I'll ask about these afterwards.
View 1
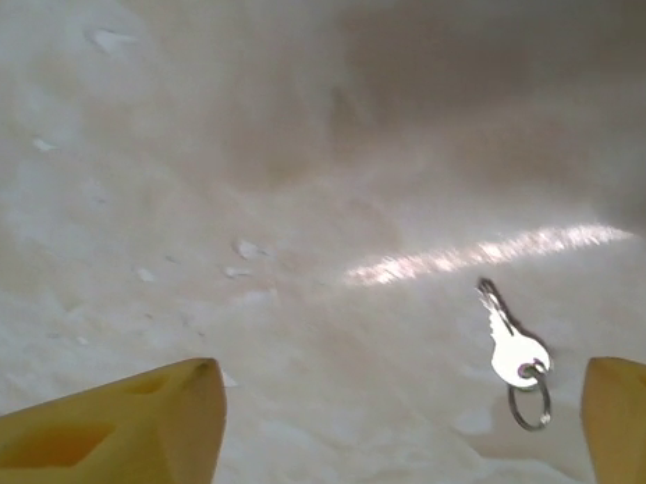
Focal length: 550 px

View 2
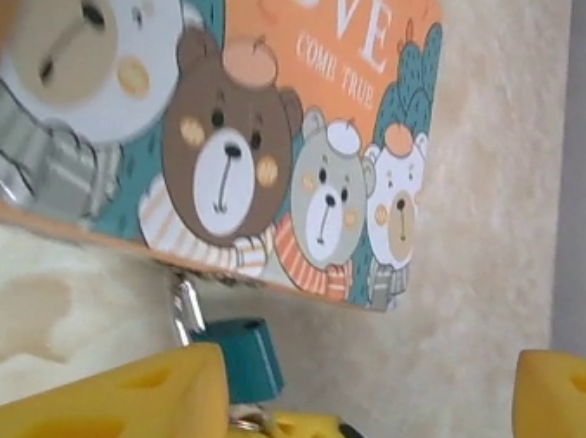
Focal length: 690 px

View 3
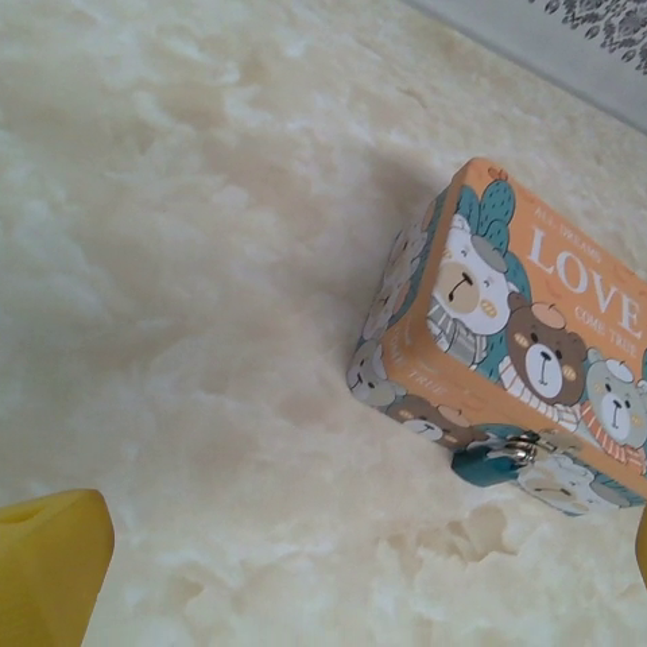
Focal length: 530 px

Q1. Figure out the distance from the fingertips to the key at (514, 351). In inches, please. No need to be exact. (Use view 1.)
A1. 2 in

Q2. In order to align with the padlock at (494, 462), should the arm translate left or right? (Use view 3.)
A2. right

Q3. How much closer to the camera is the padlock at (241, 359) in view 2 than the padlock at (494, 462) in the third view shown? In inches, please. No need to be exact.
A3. 2 in

